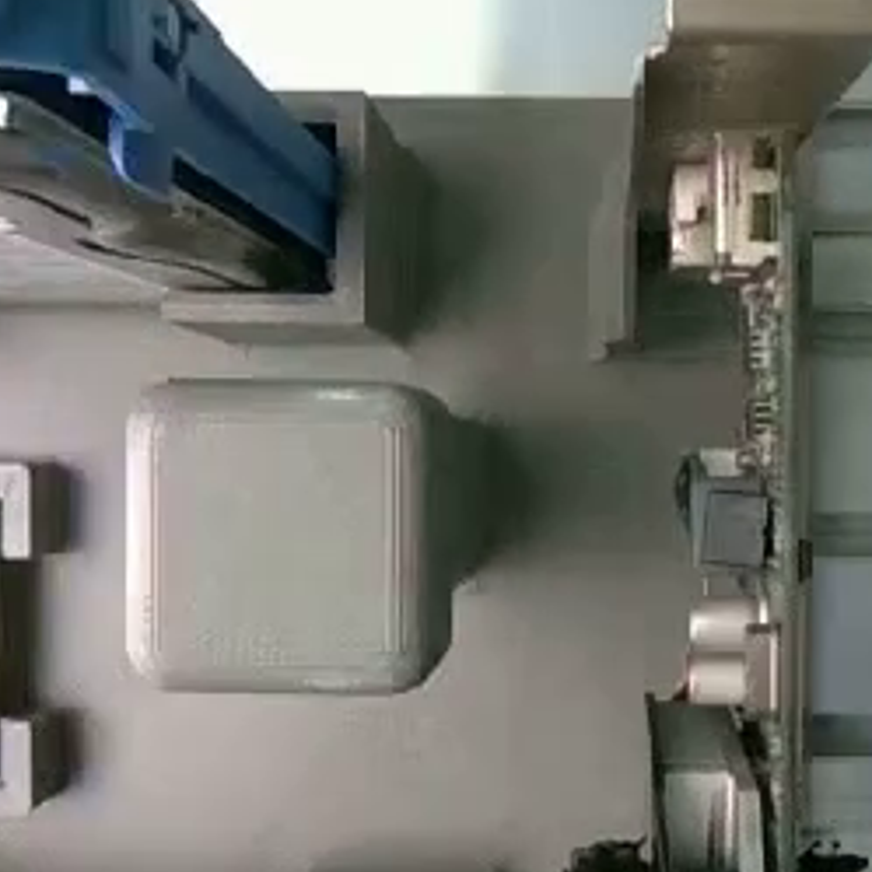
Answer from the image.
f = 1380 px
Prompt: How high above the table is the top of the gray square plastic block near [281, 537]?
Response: Its top is 0.147 m up.

